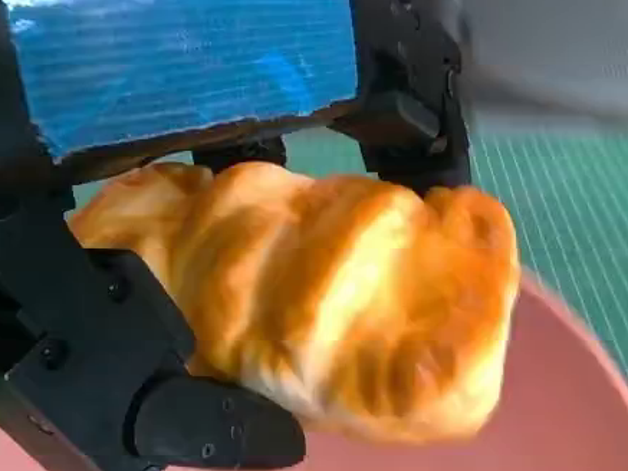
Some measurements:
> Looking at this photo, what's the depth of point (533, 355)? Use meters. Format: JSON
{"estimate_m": 0.196}
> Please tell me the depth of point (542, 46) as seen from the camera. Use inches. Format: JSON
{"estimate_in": 37.7}
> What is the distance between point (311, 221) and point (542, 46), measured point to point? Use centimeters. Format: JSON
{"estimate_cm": 99.4}
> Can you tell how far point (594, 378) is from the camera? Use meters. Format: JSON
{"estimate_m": 0.181}
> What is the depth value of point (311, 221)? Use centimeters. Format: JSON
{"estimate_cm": 11.4}
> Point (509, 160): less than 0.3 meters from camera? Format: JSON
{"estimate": false}
